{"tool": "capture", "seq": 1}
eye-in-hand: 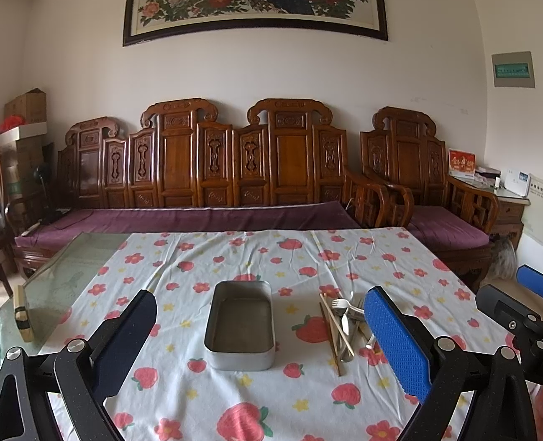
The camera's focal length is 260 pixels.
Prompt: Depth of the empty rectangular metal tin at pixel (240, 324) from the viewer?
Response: 0.50 m

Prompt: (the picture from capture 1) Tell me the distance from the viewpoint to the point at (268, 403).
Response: 0.33 m

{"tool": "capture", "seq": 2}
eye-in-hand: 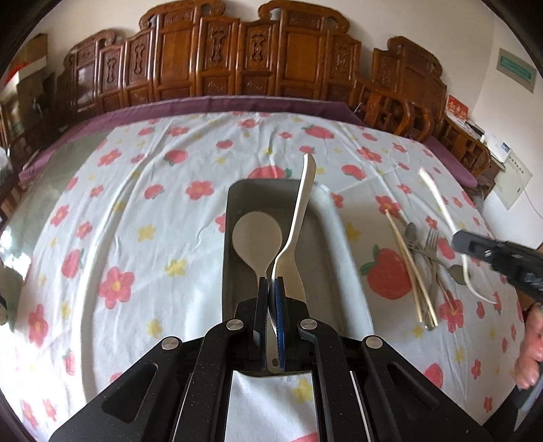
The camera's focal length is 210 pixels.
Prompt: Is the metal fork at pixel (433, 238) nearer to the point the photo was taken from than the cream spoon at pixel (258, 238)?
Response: no

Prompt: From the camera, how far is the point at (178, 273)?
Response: 0.22 m

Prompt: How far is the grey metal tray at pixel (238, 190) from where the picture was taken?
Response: 0.24 m

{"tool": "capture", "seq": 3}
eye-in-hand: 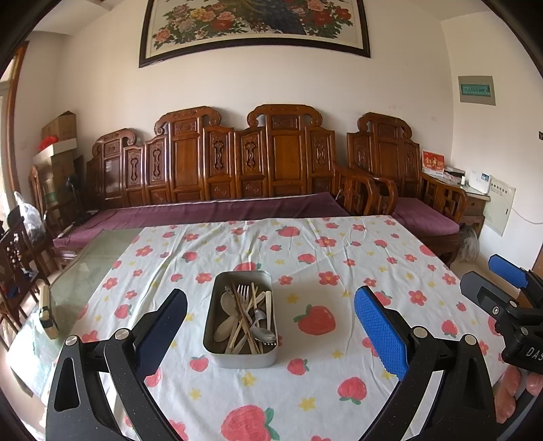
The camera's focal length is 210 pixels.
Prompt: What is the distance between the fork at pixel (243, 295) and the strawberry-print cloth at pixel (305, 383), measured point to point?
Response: 0.22 m

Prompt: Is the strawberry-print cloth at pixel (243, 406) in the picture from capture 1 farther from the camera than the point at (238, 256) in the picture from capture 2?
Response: yes

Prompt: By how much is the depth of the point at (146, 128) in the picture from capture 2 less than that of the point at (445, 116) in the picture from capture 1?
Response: 1.04 m

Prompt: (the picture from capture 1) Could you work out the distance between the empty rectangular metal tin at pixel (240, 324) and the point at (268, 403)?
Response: 0.20 m

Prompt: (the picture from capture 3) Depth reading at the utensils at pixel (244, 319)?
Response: 0.37 m

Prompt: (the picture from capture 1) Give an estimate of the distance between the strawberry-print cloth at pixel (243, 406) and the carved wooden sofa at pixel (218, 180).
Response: 1.34 m

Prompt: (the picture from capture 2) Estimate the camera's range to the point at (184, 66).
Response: 0.81 m

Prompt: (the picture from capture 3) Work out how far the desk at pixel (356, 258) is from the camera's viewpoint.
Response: 0.57 m

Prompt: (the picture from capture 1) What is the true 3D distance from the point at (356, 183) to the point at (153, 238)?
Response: 1.02 m

